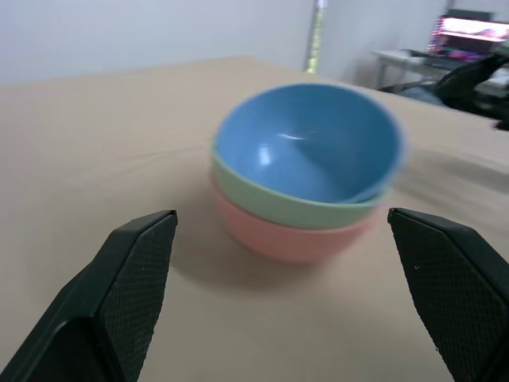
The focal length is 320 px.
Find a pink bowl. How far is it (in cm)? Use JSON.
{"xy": [277, 239], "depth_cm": 20.5}
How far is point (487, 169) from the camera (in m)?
0.42
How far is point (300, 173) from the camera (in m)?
0.27
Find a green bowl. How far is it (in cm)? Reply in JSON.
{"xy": [270, 201], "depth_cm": 18.9}
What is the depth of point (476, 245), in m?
0.07
